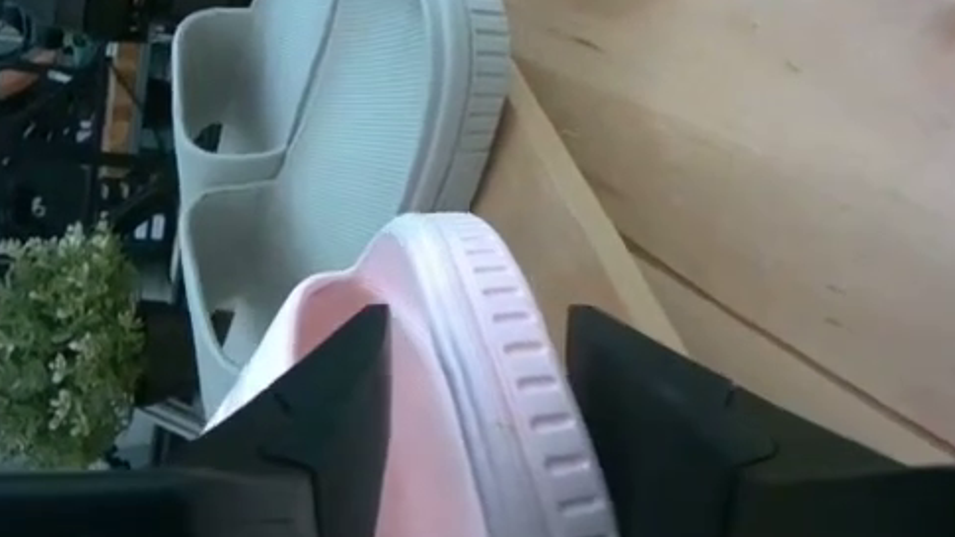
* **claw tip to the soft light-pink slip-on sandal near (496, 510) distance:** 3 cm
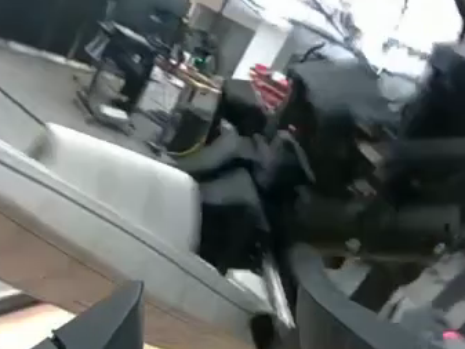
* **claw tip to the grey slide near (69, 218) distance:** 7 cm
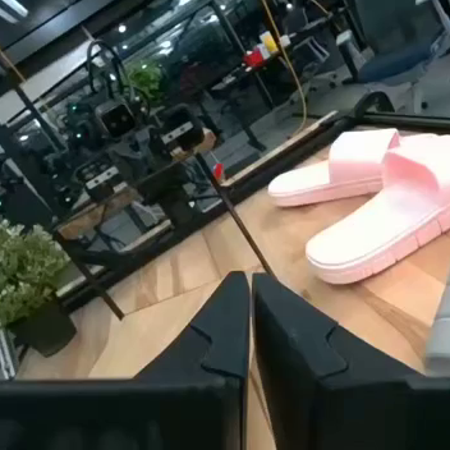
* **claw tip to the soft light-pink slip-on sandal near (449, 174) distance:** 33 cm
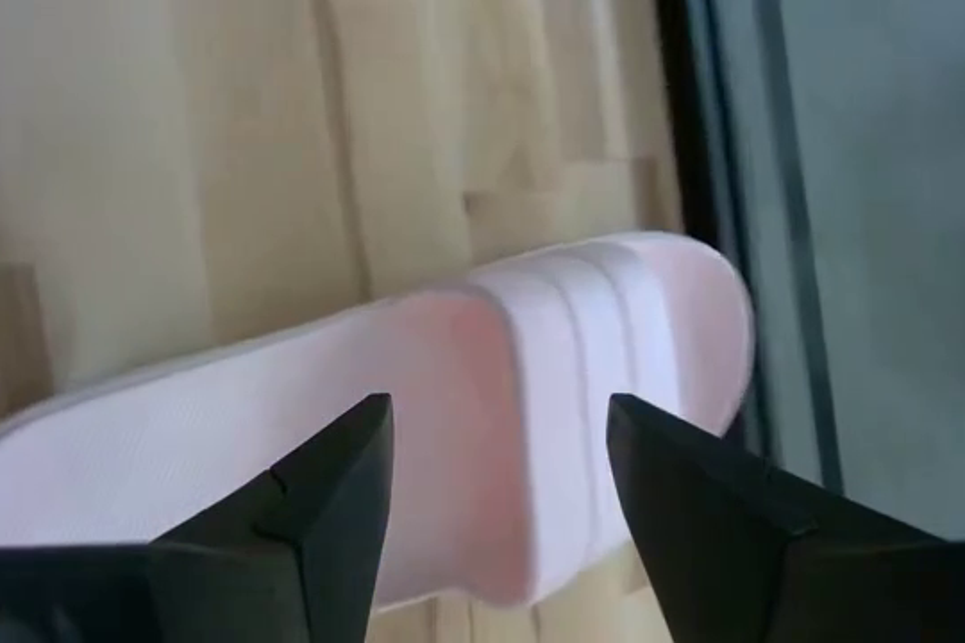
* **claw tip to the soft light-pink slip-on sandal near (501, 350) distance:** 4 cm
